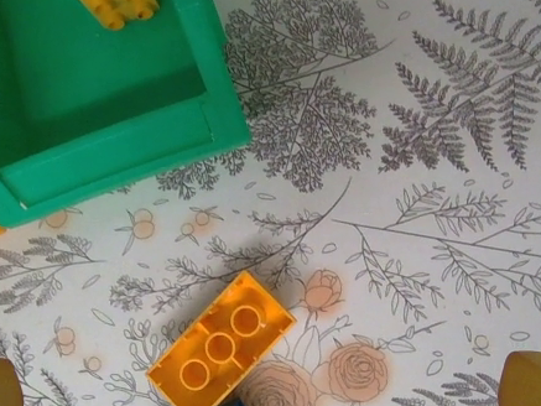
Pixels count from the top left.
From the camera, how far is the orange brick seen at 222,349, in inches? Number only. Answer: 8.4
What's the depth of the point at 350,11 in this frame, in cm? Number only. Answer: 24.3
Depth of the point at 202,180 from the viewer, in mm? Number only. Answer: 241
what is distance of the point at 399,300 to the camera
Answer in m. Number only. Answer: 0.224
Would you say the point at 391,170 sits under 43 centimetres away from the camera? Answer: Yes.
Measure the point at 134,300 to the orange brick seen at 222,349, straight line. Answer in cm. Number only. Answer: 5.5
